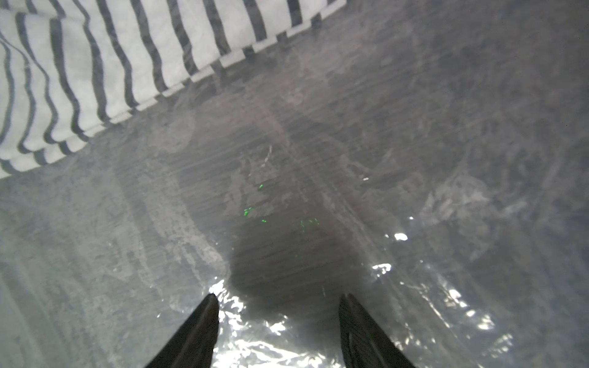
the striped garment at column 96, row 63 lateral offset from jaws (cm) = 11.1 left
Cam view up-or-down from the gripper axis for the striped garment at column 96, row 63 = up
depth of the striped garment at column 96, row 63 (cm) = 12.0
